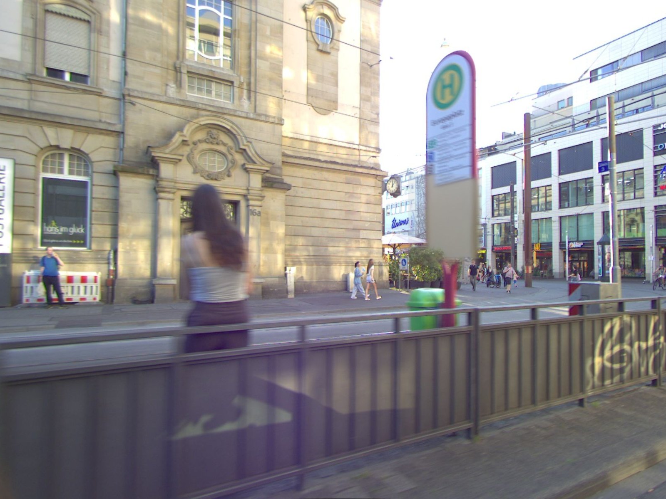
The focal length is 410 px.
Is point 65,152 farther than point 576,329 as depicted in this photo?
Yes

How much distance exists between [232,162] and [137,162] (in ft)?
11.3

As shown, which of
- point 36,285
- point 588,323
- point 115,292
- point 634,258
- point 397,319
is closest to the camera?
point 588,323

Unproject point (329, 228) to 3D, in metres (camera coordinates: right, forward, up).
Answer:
(-0.19, 21.04, 1.04)

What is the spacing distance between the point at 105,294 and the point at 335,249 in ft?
34.4

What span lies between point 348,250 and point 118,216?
1081cm

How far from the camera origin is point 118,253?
15.1 metres

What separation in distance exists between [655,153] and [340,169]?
4280cm

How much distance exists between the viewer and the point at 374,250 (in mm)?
22336

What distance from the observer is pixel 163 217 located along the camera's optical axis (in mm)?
15362

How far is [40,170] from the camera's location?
15.1 metres

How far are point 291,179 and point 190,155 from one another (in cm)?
546

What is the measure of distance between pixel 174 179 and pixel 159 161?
76 centimetres

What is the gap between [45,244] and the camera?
1339 cm

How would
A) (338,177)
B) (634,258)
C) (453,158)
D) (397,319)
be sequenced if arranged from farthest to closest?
(634,258) > (338,177) > (397,319) > (453,158)

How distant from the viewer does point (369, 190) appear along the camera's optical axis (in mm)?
22262

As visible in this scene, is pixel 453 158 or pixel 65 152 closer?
pixel 453 158

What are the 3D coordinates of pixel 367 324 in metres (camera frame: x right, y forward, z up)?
(0.87, 10.22, -1.80)

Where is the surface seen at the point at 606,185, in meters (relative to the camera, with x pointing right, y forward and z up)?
(5.00, 7.34, 1.12)

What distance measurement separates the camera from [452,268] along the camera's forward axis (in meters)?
3.09

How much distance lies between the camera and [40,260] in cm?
1340

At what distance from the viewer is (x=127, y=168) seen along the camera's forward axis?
49.7 feet

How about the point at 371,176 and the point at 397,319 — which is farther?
the point at 371,176
